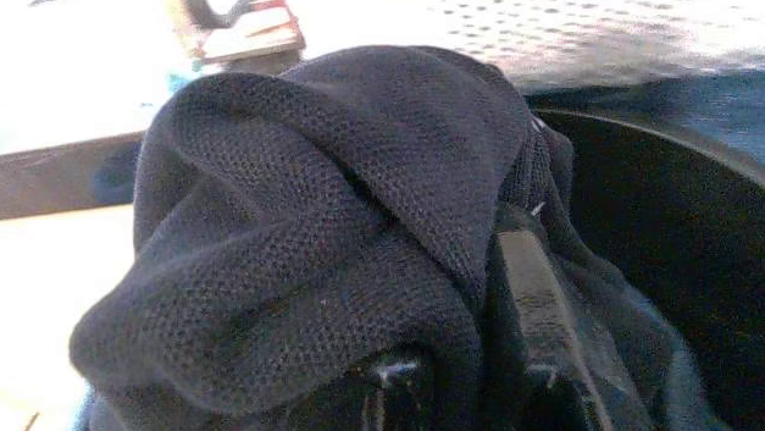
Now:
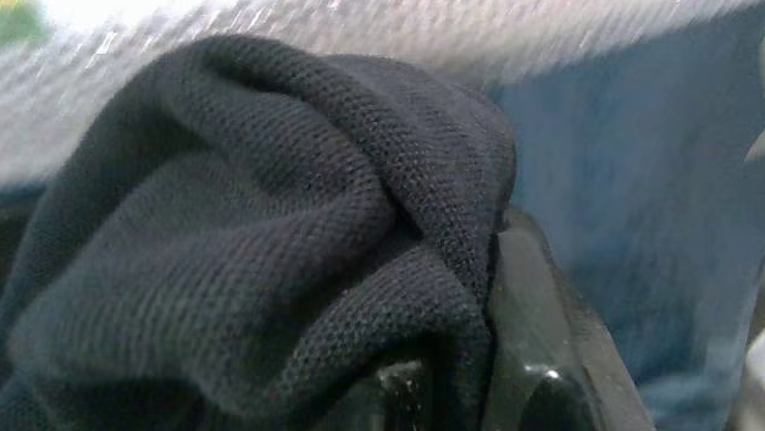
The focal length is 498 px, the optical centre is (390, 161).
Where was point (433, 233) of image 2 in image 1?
moved
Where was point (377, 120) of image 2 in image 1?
moved
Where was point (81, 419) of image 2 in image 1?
on the gripper
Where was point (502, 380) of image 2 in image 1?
on the gripper
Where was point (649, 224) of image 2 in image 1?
out of view
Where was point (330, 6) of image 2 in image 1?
out of view
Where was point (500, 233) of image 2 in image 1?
on the gripper
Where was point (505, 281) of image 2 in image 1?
on the gripper
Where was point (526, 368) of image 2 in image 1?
on the gripper
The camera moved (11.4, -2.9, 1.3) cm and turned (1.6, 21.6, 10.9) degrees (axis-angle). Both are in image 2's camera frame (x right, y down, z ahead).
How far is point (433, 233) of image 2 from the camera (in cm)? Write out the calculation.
Same point in image 1: it moved, so can't triangulate
Depth ≈ 6.4 cm
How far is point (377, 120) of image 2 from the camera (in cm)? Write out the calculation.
Same point in image 1: it moved, so can't triangulate
Depth ≈ 6.4 cm
